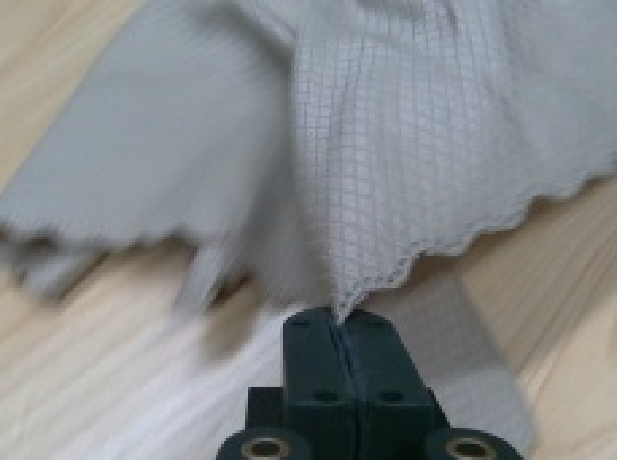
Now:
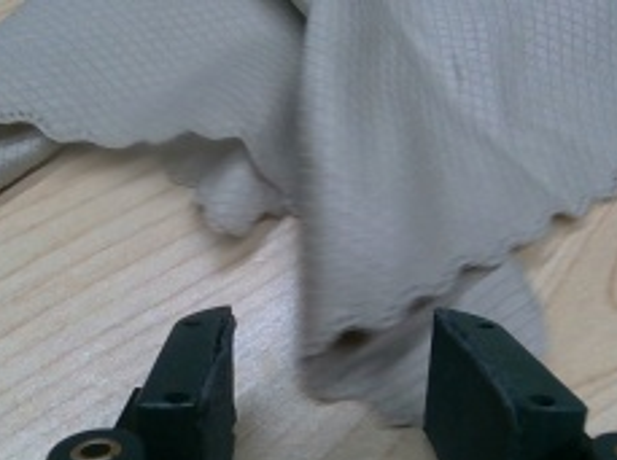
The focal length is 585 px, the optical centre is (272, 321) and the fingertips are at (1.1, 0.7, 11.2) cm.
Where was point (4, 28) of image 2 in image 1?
[39, 149]
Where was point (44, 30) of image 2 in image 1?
[71, 147]
